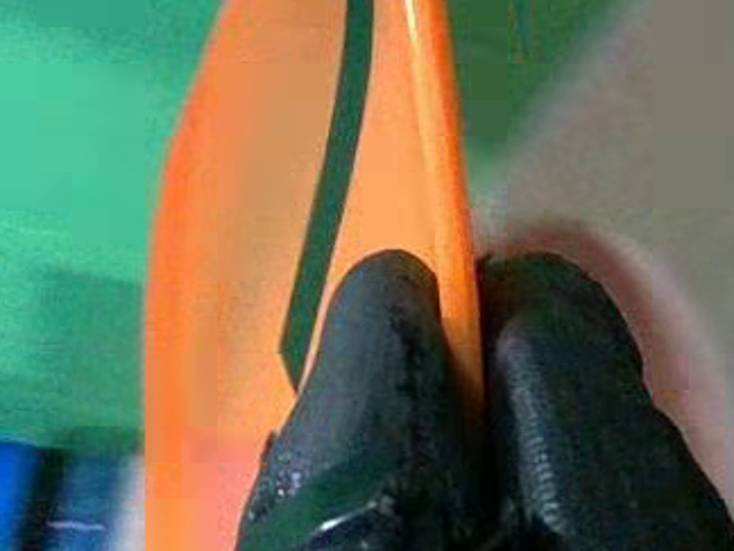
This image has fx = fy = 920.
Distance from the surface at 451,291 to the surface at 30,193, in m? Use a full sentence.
The straight-line distance between the surface at 30,193 and the surface at 451,291 is 0.402 meters.

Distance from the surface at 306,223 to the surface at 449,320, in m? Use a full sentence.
The straight-line distance between the surface at 449,320 and the surface at 306,223 is 0.092 meters.

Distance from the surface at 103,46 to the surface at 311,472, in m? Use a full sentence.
The straight-line distance between the surface at 311,472 and the surface at 103,46 is 0.327 meters.

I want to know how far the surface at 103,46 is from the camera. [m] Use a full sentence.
From the lens, the surface at 103,46 is about 0.362 meters away.

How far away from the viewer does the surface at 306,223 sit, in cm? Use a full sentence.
The distance from the camera to the surface at 306,223 is 17.1 centimeters.

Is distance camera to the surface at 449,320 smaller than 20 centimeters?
Yes

